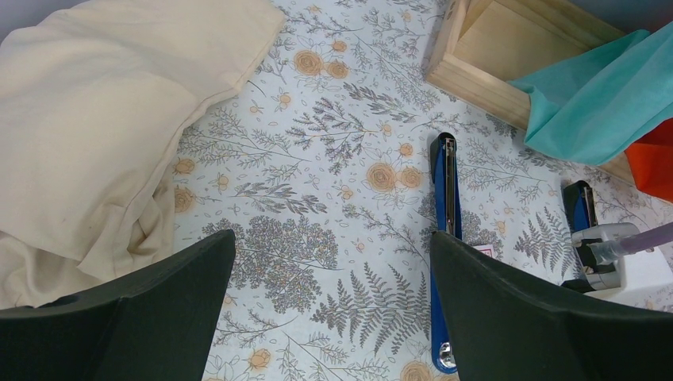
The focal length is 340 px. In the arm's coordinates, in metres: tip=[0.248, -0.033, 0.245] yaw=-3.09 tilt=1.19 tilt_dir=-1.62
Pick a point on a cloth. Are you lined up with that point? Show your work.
Cloth: pixel (115, 73)
Going straight down, the gripper lands at: (284, 275)
Offset right in the picture ≈ -0.162 m
Offset up in the picture ≈ 0.162 m
Picture right, in the arm's axes = (cos(yaw), sin(yaw)) = (cos(-3.09), sin(-3.09)) = (-0.999, -0.052)
Picture up, in the arm's axes = (-sin(yaw), cos(yaw)) = (0.052, -0.999)
Move = offset right × picture right + offset up × picture up = -0.162 × (-0.999, -0.052) + 0.162 × (0.052, -0.999) = (0.170, -0.153) m
Target = tip + move = (0.248, -0.033) + (0.170, -0.153) = (0.418, -0.186) m
Length of the move = √(0.170² + (-0.153)²) = 0.229 m
Lined up (within 0.02 m)? 0.229 ≥ 0.02, so no
